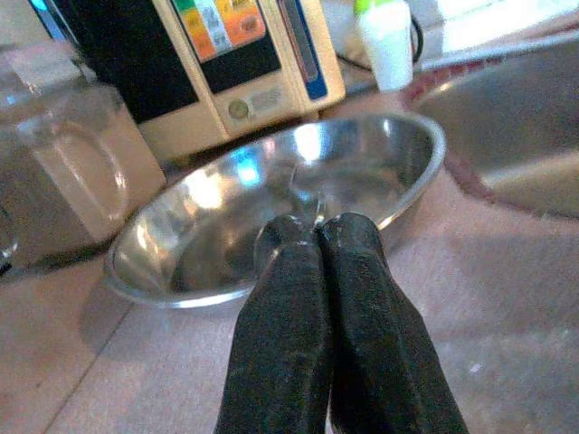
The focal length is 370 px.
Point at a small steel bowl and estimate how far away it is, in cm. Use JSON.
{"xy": [184, 252], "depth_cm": 22.6}
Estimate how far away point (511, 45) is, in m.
0.375
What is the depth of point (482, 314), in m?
0.121
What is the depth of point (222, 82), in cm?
34.0
